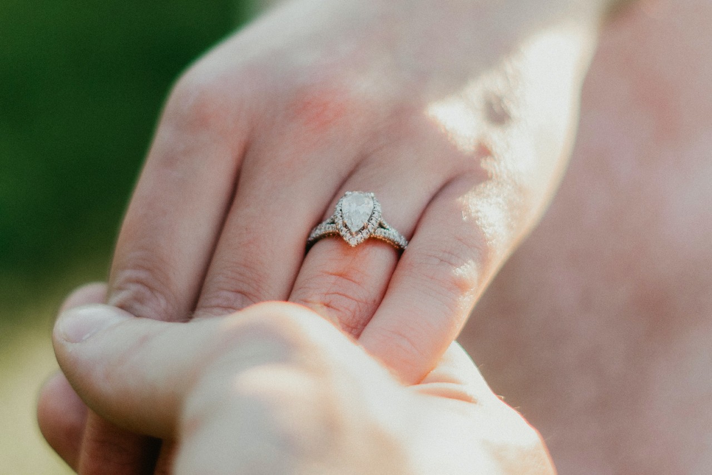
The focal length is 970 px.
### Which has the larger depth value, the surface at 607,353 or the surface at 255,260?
surface at 607,353

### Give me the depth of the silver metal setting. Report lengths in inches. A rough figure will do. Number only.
8

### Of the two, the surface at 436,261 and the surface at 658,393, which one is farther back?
surface at 658,393

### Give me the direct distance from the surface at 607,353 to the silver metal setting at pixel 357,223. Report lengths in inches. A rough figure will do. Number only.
5

